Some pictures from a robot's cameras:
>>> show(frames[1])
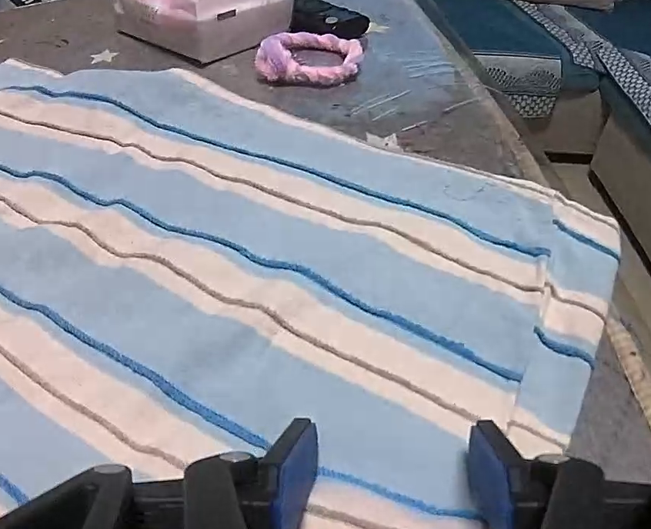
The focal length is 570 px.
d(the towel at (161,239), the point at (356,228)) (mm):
82
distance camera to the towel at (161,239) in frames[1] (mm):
232
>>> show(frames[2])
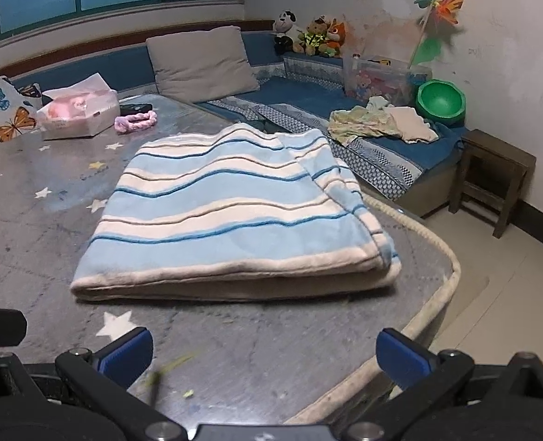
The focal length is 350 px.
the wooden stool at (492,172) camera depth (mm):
1355
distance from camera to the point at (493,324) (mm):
963
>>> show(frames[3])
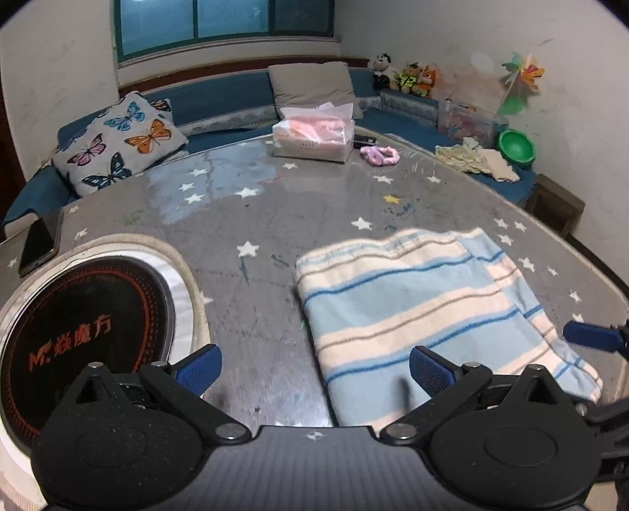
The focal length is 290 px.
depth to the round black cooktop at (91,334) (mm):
204
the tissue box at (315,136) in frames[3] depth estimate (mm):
420
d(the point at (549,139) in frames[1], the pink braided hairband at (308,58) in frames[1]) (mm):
1172
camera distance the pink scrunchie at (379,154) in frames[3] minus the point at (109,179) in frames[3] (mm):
-599
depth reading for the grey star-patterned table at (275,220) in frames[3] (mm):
318
